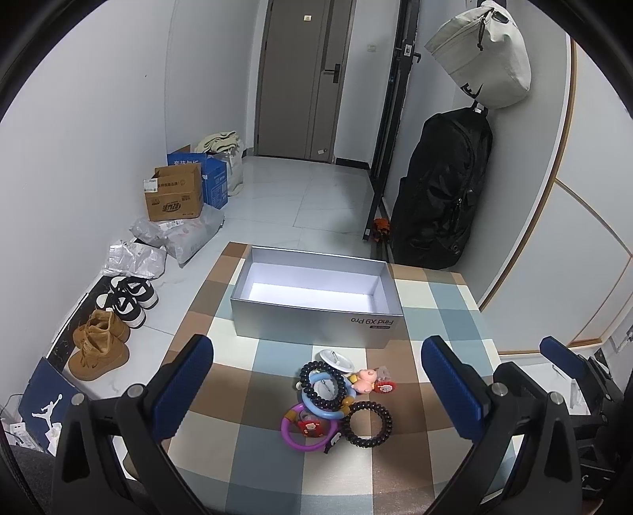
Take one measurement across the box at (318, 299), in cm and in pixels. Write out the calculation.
Physical span ~ 11.7 cm
Endpoints: (314, 344), (324, 253)
Span in pixels = sqrt((324 - 314)**2 + (344 - 253)**2) = 92 px
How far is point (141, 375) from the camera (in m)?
0.57
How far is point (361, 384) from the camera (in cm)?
22.2
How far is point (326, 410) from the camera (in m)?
0.20
